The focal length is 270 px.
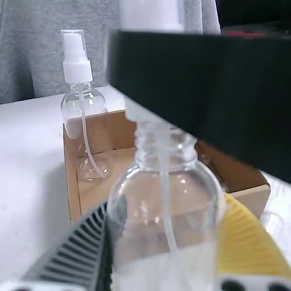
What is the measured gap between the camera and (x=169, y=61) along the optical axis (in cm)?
6.5

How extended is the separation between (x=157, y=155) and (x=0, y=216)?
0.791 ft

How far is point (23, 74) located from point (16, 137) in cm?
13.5

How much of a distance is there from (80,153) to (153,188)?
0.217 meters

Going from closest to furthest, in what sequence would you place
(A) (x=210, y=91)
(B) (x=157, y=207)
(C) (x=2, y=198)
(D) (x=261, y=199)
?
(A) (x=210, y=91), (B) (x=157, y=207), (D) (x=261, y=199), (C) (x=2, y=198)

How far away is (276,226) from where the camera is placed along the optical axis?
24.8cm

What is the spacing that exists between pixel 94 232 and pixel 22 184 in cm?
24.4

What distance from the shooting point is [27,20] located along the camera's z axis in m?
0.410

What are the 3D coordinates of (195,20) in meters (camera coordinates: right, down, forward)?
(0.088, -0.220, 0.479)

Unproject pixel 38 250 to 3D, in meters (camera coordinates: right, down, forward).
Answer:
(-0.092, 0.090, 0.241)

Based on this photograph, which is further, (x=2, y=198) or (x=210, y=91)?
(x=2, y=198)

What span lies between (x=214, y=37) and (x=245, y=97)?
15 mm

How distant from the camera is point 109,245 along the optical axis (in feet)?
0.315

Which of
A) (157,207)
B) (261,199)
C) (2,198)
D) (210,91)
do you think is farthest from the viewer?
(2,198)

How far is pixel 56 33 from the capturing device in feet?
1.402

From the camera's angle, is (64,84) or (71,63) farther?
(64,84)

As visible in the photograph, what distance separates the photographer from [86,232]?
9.3 centimetres

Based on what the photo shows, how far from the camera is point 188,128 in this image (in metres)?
0.068

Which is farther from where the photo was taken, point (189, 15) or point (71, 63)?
point (189, 15)

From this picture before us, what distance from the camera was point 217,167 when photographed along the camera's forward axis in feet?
1.003

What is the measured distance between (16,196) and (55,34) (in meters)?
0.261

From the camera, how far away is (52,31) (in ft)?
1.391

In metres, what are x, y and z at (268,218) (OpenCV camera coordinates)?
(0.116, 0.069, 0.254)
